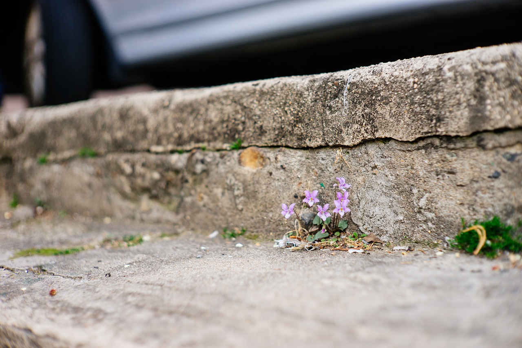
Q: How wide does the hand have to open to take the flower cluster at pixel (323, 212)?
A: 2.3in.
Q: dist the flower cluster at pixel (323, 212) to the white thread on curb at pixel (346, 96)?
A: 4.9in.
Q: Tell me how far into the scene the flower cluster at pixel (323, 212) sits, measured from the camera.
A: 17.9in.
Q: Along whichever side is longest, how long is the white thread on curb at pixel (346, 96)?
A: 1.6in.
